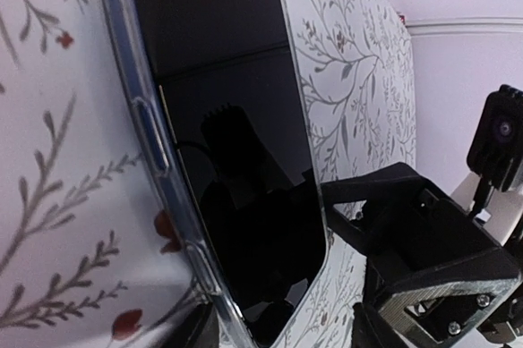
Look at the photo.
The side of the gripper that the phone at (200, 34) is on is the left.
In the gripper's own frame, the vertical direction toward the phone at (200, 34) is up.
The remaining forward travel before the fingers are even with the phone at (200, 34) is 20 mm.
